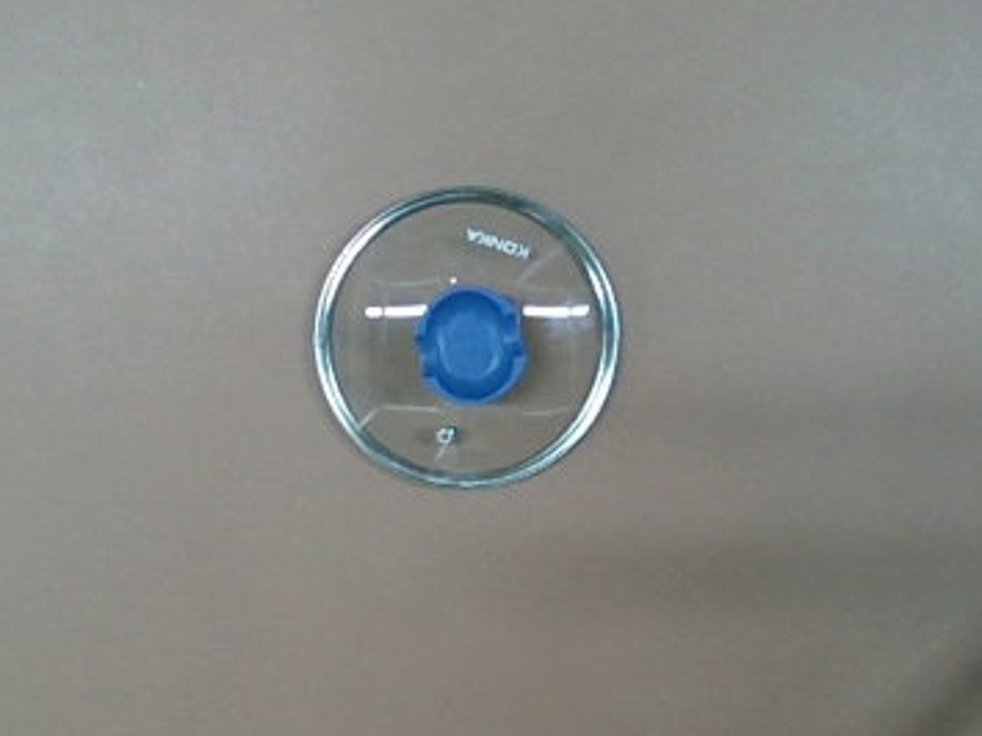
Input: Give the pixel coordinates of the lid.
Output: (x=468, y=336)
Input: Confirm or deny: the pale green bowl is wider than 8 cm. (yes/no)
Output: Not in the image
